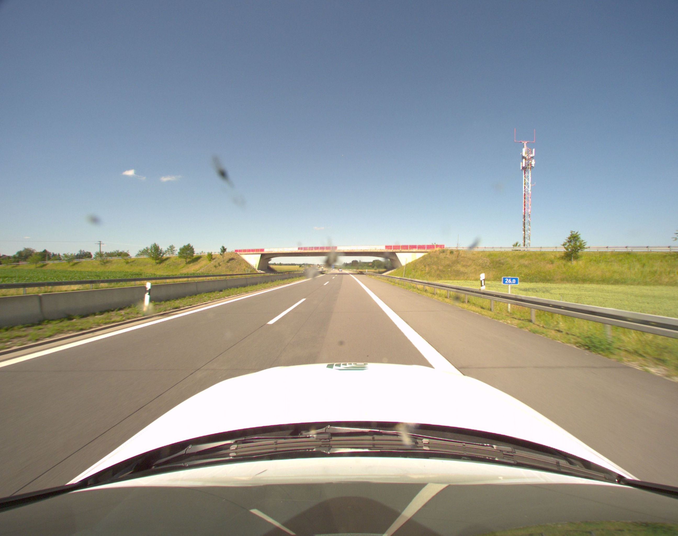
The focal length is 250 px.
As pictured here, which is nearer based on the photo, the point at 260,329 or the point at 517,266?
the point at 260,329

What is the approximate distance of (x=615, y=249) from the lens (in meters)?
43.6

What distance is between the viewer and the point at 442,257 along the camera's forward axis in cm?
4930

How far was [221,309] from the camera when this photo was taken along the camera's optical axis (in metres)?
10.2

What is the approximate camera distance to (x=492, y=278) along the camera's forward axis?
39.7 meters

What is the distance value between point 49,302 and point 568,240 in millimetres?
53841

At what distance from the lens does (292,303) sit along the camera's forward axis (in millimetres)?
10716

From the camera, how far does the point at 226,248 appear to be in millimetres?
79018

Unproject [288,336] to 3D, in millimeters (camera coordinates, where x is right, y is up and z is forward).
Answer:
(-1277, -1591, 5881)

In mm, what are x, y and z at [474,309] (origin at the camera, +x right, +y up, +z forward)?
(4559, -1476, 8857)

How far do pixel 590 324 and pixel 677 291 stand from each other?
1311 inches

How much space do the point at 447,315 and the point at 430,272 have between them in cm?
4005

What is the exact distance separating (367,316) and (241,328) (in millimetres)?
3758

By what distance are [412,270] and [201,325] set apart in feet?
146

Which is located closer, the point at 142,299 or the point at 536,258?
the point at 142,299

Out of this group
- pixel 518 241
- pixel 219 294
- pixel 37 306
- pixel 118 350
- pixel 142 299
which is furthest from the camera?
pixel 518 241

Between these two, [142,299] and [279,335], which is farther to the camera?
[142,299]

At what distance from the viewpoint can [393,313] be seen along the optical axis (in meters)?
8.87

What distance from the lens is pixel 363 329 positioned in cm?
636

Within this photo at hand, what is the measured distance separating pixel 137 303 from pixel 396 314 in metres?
9.80

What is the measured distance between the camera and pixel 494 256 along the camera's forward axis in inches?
1814

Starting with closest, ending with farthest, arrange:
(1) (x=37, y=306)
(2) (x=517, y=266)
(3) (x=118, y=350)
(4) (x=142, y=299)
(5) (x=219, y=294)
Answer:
1. (3) (x=118, y=350)
2. (1) (x=37, y=306)
3. (4) (x=142, y=299)
4. (5) (x=219, y=294)
5. (2) (x=517, y=266)

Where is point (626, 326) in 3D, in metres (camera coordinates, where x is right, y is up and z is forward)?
(4.88, -1.02, 4.38)
